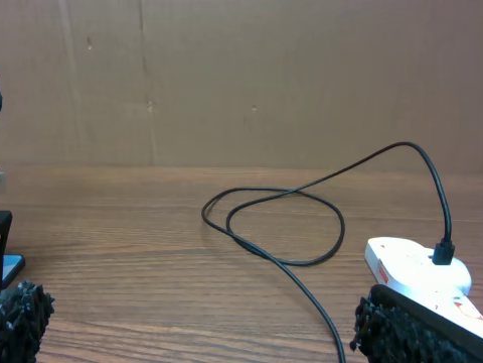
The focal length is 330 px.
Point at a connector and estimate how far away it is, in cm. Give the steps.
Pixel: (445, 247)
Endpoints: (441, 264), (446, 240)
Span in the image = sqrt((446 - 441)**2 + (264 - 240)**2) = 25 px
Physical span ~ 2.2 cm
Distance from the camera = focal length * physical span / span in the image = 330 * 2.2 / 25 = 29.0 cm
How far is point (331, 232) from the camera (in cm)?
43.1
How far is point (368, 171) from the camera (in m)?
0.601
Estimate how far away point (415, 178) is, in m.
0.570
